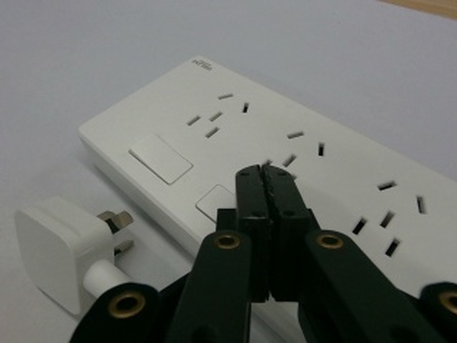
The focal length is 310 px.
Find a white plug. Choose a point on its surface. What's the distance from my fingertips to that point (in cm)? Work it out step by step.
Where the fingertips would meet: pixel (258, 189), depth ~ 11.2 cm
White plug: pixel (64, 236), depth ~ 10.0 cm
Forward = object depth - fingertip depth = 10.0 - 11.2 = -1.2 cm
Right of the fingertips ~ -6.3 cm
Down from the fingertips ~ 1.5 cm
Total distance = sqrt(forward**2 + right**2 + down**2) = sqrt((-1.2)**2 + (-6.3)**2 + 1.5**2) = 6.6 cm
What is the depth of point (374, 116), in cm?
18.4
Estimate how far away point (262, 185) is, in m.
0.093
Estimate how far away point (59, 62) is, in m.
0.235
